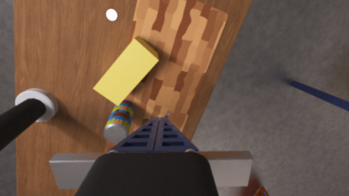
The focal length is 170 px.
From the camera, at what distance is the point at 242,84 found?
4.990ft

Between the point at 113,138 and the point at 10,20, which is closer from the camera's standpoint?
the point at 113,138

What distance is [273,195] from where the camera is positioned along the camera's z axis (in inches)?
87.53

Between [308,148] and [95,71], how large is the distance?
7.923 feet

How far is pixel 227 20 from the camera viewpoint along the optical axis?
42.3 centimetres

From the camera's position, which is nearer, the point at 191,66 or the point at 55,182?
the point at 191,66

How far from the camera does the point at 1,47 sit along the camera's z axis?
3.884ft

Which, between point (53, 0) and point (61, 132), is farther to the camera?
point (61, 132)

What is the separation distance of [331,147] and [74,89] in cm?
269.9

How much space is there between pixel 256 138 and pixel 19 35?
1961mm

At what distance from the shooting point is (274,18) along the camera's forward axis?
1322 mm

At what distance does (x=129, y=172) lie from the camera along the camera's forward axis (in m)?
0.060

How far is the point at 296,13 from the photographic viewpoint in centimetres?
132.8

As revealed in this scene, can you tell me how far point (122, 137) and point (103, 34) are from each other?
24.9 centimetres

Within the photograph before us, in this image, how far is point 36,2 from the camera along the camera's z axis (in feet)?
1.191

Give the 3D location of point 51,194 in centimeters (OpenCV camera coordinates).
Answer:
(-42.6, 33.3, 58.3)

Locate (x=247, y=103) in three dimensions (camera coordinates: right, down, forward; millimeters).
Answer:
(695, 49, 1606)
